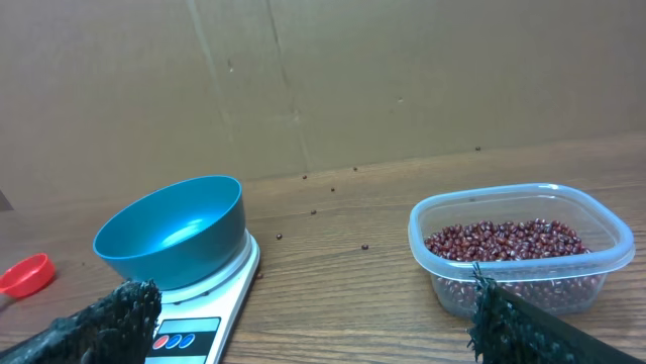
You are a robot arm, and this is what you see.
Question: From the point of view of a person staring straight into this camera, is the blue bowl seen at (187,223) toward their right or left?
Answer: Right

Question: To keep the blue bowl seen at (187,223) in the shot while discarding one half, right or left, which half goes?
Answer: Right

